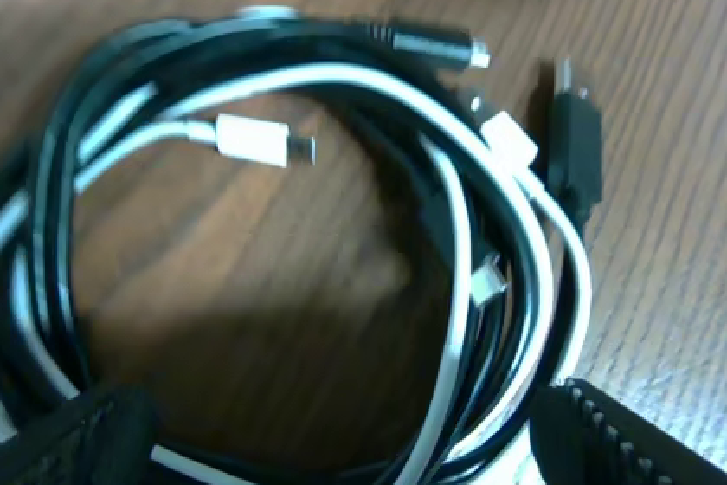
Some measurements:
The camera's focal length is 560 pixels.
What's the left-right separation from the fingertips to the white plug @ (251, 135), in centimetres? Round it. 2 centimetres to the left.
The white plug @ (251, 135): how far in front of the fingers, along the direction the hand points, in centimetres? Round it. 6 centimetres.
